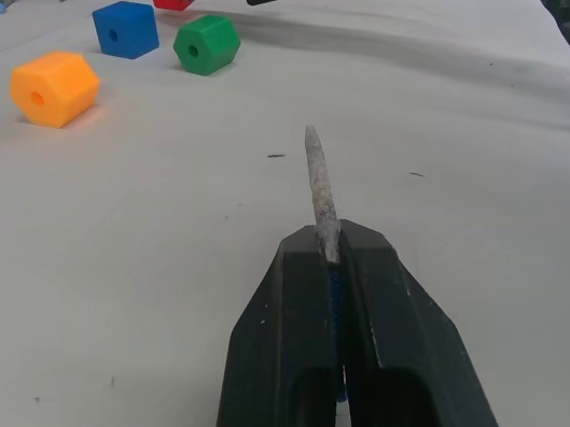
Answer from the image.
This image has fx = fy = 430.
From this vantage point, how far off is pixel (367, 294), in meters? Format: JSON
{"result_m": 0.069}
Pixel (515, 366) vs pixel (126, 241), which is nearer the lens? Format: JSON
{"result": "pixel (515, 366)"}
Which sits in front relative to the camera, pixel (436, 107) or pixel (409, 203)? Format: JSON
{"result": "pixel (409, 203)"}
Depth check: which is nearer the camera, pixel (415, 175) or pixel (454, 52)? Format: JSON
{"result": "pixel (415, 175)"}
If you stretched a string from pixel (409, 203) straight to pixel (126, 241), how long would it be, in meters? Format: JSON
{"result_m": 0.108}
